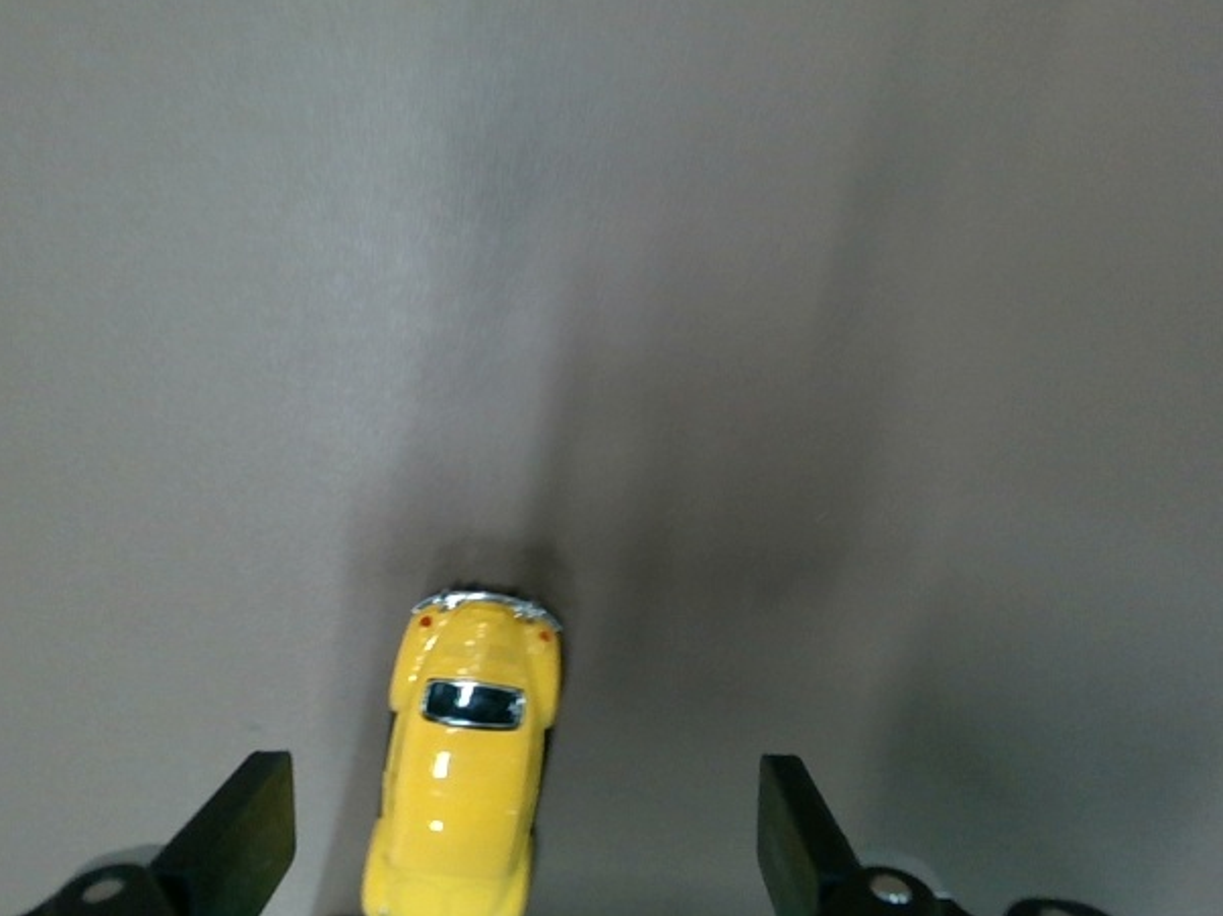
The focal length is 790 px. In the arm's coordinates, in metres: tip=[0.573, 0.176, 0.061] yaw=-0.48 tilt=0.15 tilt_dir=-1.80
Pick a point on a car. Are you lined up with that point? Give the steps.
Car: pixel (468, 791)
Where the gripper would land: (533, 687)
Gap right in the image ≈ -0.017 m
Gap up in the image ≈ -0.026 m
Image right, in the arm's axes = (cos(yaw), sin(yaw)) = (cos(-0.48), sin(-0.48)) = (0.887, -0.462)
Image up, in the arm's axes = (-sin(yaw), cos(yaw)) = (0.462, 0.887)
Move = gap right × image right + gap up × image up = -0.017 × (0.887, -0.462) + (-0.026) × (0.462, 0.887) = (-0.027, -0.015) m
Target = tip + move = (0.573, 0.176) + (-0.027, -0.015) = (0.546, 0.161) m
Length of the move = √((-0.027)² + (-0.015)²) = 0.031 m
Lined up (within 0.02 m)? 0.031 ≥ 0.02, so no
